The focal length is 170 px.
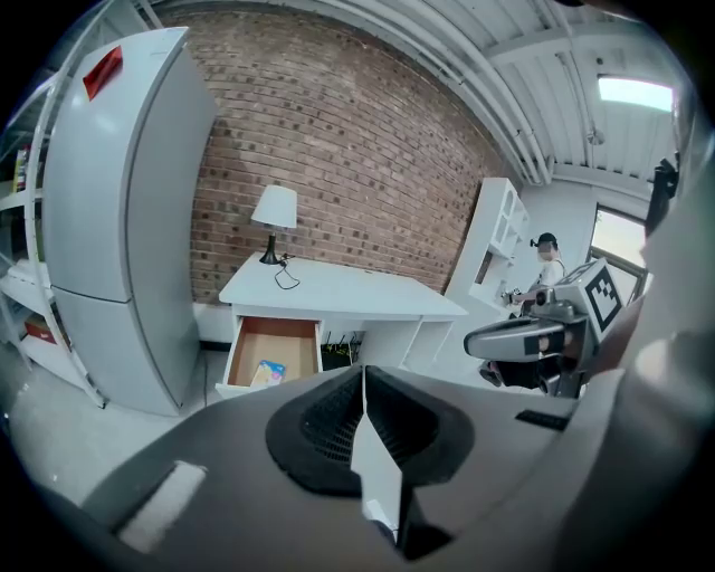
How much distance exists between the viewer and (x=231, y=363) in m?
0.409

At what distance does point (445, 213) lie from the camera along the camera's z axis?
135.7 cm

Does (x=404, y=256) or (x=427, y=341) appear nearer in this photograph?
(x=427, y=341)

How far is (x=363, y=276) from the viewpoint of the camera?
1033mm

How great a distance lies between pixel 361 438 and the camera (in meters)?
0.693

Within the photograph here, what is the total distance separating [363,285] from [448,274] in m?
1.233

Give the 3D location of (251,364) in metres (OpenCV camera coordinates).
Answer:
(-0.392, 0.291, 0.511)

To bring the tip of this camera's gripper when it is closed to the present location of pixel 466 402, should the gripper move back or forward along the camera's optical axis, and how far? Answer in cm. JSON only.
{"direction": "back", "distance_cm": 5.7}

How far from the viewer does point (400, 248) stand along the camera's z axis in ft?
4.286

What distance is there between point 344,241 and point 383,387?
108.0cm

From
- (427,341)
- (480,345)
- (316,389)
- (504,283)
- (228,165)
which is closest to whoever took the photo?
(316,389)

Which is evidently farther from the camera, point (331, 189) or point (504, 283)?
point (504, 283)

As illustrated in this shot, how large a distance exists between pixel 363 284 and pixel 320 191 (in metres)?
0.613

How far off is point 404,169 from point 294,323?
48.07 inches

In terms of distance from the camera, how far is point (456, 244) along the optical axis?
1.556 metres

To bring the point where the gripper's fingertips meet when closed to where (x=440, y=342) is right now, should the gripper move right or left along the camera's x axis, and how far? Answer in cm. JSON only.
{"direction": "right", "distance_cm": 52.3}

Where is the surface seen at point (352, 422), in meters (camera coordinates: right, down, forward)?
(-0.005, 0.086, 0.087)

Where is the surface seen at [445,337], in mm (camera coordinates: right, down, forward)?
(550, 354, 1010)

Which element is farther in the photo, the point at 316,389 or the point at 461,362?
the point at 461,362

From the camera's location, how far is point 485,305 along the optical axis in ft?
4.189

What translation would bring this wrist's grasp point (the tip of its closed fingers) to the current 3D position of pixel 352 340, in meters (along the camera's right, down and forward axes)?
(-0.078, 0.407, 1.226)

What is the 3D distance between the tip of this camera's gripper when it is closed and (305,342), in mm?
649

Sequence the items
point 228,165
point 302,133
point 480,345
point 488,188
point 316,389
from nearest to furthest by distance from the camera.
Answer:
point 316,389, point 480,345, point 228,165, point 302,133, point 488,188

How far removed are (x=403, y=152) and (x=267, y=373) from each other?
1.483 meters

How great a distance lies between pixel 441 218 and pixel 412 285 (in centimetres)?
71.4

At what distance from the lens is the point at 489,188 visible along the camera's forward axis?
126.4cm

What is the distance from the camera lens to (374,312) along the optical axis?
2.031ft
